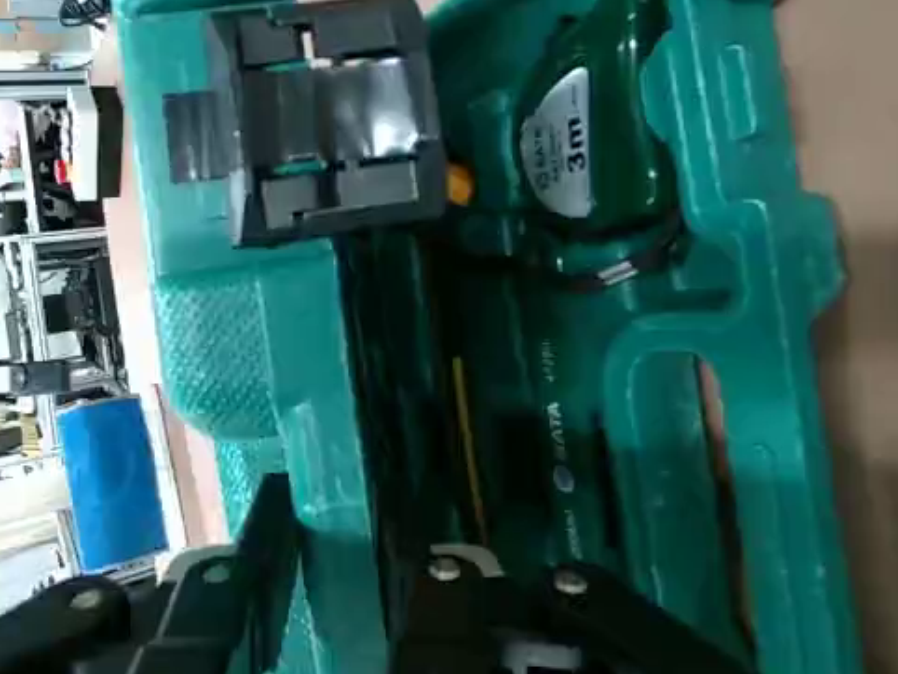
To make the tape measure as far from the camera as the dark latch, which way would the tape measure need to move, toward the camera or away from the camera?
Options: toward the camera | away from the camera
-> toward the camera
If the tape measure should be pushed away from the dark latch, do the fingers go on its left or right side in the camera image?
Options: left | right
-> left
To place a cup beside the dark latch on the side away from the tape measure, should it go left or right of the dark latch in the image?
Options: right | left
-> left
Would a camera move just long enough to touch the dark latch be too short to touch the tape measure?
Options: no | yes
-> yes
